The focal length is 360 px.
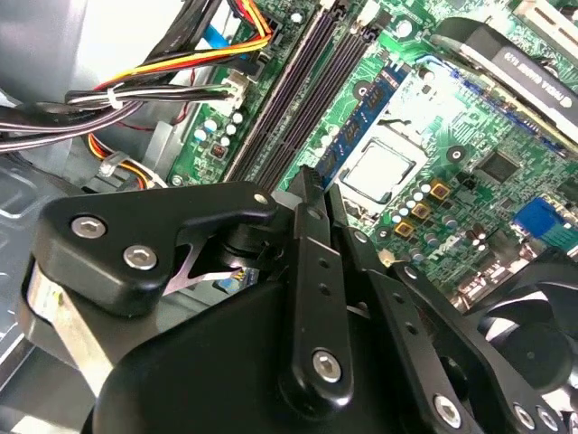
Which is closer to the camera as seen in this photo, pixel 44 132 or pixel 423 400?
pixel 423 400

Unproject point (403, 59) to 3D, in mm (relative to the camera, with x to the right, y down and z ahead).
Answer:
(66, -89, 204)

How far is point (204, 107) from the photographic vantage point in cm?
22.5

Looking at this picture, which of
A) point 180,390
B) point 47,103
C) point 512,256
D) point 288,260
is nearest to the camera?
point 180,390

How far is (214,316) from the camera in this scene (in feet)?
0.24

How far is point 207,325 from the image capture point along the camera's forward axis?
0.231 feet

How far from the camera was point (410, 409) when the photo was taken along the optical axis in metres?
0.07

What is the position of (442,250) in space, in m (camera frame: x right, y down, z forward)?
(0.119, 0.028, 0.274)

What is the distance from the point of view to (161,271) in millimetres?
74

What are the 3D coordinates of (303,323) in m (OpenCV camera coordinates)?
(0.003, 0.022, 0.073)

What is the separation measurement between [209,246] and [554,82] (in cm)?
14.7

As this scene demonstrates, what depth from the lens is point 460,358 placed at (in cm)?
10.0

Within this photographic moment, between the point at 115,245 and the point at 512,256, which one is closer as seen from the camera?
the point at 115,245

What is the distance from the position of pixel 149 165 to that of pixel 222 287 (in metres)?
0.13

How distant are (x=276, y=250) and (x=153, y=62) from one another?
0.370 ft

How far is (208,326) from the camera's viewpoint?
7.0 centimetres

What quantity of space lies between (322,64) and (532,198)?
171 millimetres

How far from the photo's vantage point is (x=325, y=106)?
0.22 meters

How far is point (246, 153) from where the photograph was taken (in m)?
0.23

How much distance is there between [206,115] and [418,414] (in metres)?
0.21

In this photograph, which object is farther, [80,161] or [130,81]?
[80,161]

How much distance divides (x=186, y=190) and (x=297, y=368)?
5.9 centimetres

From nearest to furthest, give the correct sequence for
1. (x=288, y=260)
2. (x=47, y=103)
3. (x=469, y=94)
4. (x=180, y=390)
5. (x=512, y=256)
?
(x=180, y=390), (x=288, y=260), (x=47, y=103), (x=469, y=94), (x=512, y=256)
